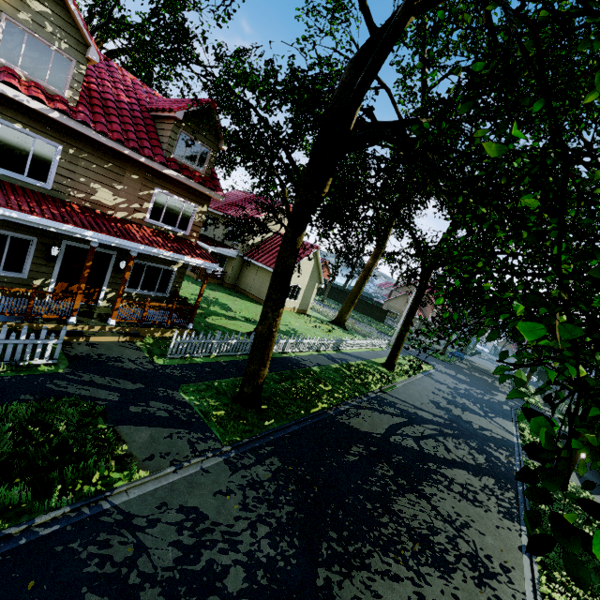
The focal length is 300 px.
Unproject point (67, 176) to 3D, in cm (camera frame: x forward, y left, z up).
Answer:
(962, 747, 396)

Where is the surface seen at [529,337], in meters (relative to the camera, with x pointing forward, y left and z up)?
(1.62, -1.23, -0.20)

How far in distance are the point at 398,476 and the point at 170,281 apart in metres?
11.9

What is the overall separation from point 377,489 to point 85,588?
687 centimetres

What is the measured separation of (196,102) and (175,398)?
33.3 feet

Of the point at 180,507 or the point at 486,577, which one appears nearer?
the point at 180,507

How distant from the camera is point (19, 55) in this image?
8000mm

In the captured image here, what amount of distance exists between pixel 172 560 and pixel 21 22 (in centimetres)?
1284

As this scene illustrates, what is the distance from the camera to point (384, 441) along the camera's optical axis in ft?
37.5

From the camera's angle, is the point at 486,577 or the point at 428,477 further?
the point at 428,477

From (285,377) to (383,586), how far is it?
323 inches

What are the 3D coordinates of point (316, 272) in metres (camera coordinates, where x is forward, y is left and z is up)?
(29.39, -1.61, 2.71)

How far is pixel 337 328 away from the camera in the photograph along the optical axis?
102ft

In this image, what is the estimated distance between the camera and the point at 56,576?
13.4 feet

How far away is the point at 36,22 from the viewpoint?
26.1ft

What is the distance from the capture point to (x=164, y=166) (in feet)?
38.3

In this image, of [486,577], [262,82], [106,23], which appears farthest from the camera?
[106,23]

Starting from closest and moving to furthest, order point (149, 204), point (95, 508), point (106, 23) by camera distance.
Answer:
point (95, 508), point (149, 204), point (106, 23)

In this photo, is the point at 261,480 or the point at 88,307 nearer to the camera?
the point at 261,480

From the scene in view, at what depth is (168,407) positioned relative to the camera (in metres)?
8.27

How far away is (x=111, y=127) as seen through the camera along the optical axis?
998cm

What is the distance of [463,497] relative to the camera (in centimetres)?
980

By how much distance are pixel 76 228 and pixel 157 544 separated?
822cm
